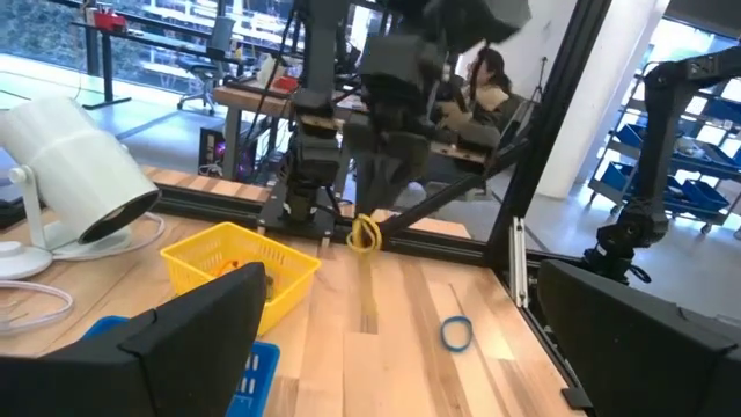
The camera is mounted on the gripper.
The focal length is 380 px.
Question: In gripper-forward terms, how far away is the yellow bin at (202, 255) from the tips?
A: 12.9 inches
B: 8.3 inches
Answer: A

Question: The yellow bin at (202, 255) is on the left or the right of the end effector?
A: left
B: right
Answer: A

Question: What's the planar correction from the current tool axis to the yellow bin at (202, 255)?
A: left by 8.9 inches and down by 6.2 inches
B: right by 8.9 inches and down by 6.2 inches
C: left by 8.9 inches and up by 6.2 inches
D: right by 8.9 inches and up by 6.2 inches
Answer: A

